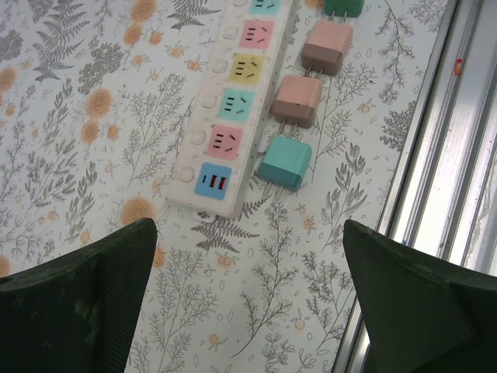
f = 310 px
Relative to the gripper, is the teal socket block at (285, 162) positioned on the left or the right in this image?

right

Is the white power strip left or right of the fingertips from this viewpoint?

left

